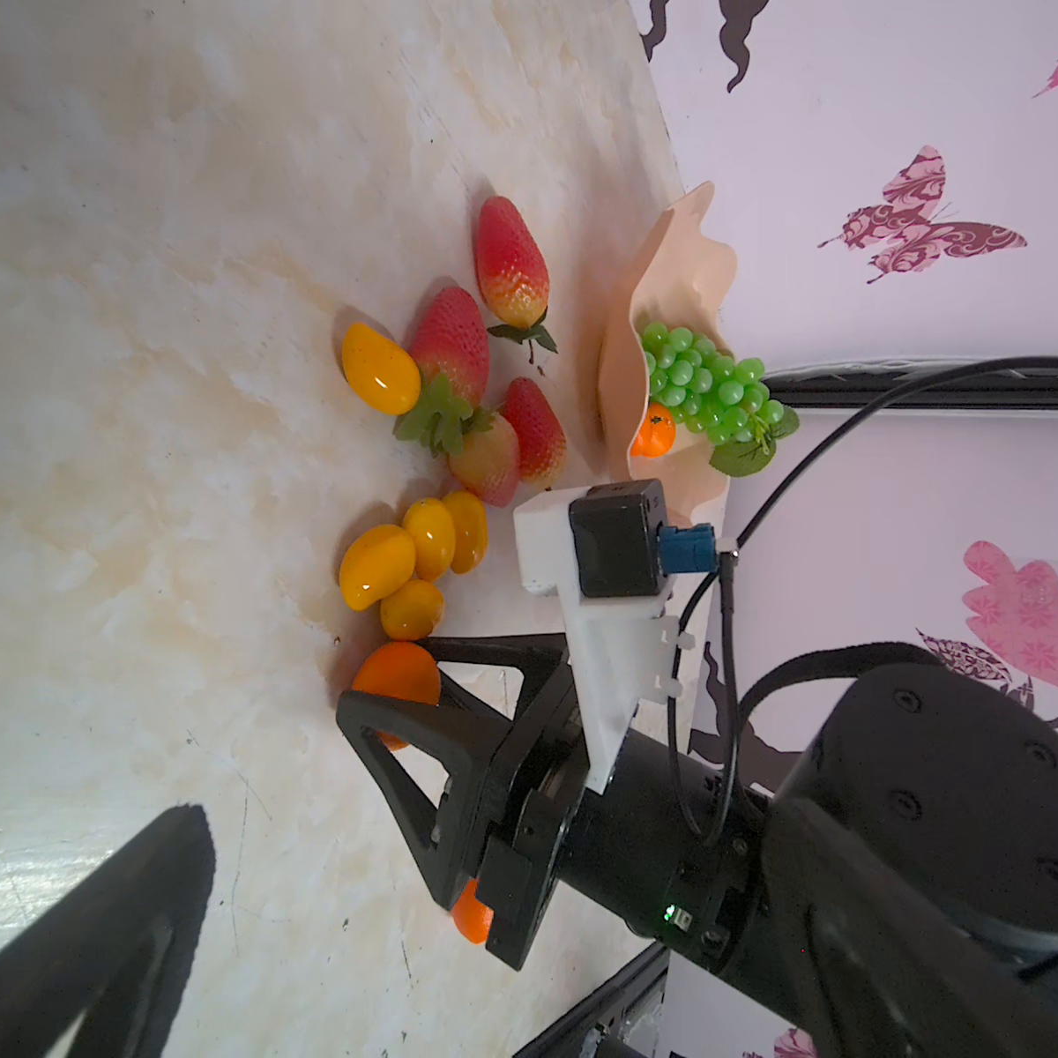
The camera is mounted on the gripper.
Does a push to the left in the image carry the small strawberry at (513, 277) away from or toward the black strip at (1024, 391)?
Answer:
away from
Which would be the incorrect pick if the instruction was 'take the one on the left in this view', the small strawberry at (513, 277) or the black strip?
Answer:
the black strip
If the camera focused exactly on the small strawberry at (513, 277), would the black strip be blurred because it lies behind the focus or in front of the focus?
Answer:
behind the focus
